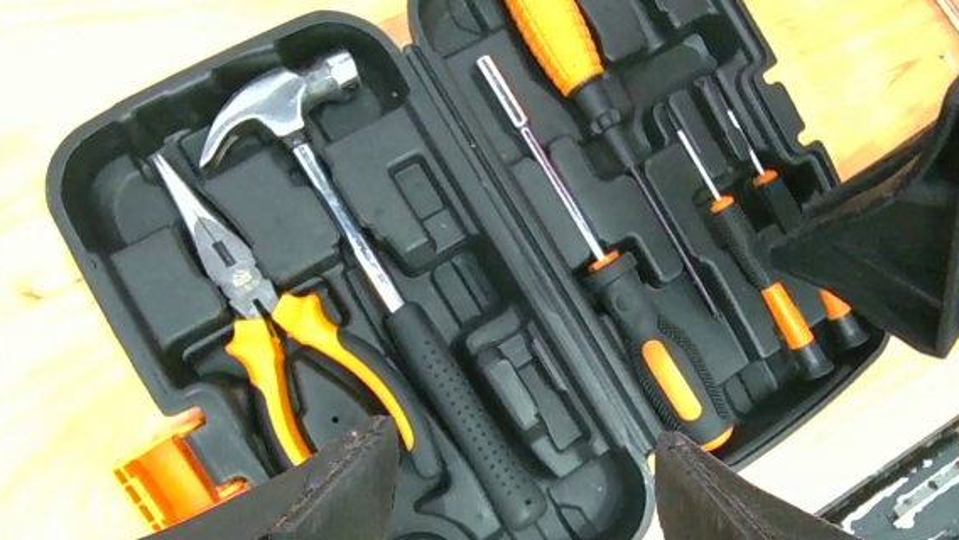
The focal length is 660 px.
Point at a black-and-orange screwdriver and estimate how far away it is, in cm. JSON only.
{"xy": [728, 215], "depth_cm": 30.1}
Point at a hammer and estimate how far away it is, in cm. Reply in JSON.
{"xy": [277, 98], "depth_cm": 25.8}
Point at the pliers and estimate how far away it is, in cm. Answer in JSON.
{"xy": [225, 257], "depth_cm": 25.4}
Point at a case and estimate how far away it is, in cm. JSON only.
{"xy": [461, 216], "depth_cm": 27.5}
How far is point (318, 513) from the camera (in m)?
0.09
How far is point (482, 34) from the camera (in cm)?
29.6
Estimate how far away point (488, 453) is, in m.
0.28
